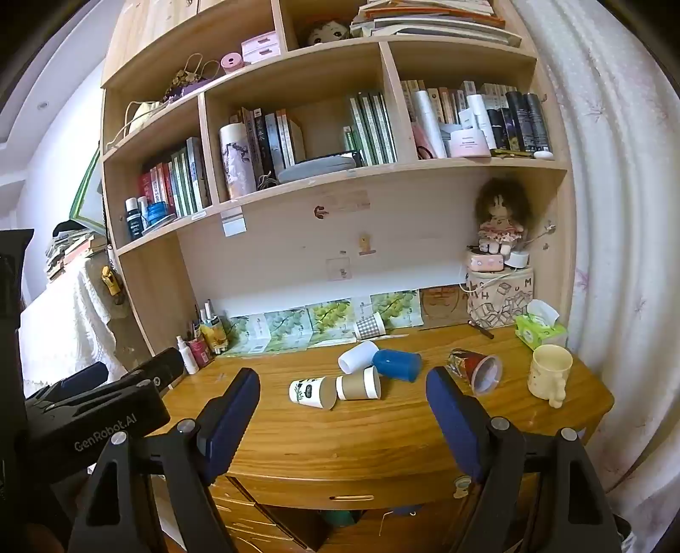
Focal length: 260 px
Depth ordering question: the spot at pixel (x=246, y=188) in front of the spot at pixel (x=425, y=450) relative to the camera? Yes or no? No.
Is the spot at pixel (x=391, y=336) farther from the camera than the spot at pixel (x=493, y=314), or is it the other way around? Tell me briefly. The spot at pixel (x=391, y=336) sits farther back.
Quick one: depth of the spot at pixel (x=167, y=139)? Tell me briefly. Close to 48.6 cm.
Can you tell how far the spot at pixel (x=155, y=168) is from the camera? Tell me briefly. The camera is 55.0 cm from the spot at pixel (x=155, y=168).
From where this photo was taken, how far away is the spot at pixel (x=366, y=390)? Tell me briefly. It's 49.7 cm away.
